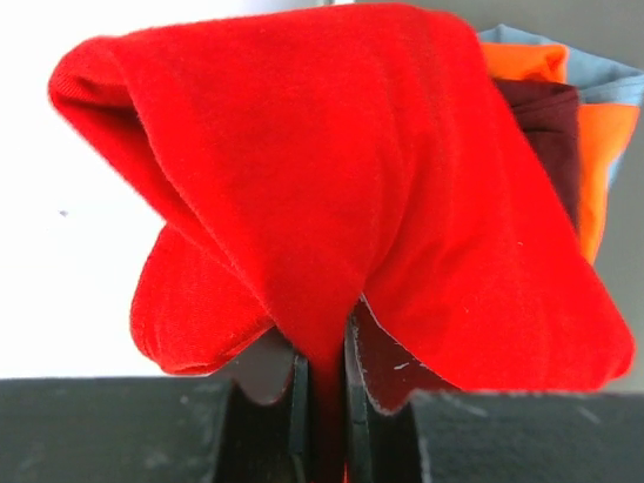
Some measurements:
Determine whether the grey-blue shirt at (617, 75) is positioned at a distance of less than 10 centimetres from the camera. Answer yes or no.

No

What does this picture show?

A gripper is holding a bright red piece of fabric, with orange, maroon and grey-blue fabrics behind it against a white and grey background.

Compute the depth of the maroon shirt at (544, 120) in camera coordinates. Answer in centimeters. Number only.

23.2

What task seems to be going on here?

The gripper seems to be picking up or moving a piece of fabric.

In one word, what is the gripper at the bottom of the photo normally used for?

Grasping

From the grey-blue shirt at (617, 75), how far is the orange shirt at (594, 167), in centimeters? Number only.

6.5

Give me the range from the camera to the red shirt at (333, 179). Answer in centimeters. Number only.

12.0

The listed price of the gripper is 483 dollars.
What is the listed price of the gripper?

483 dollars

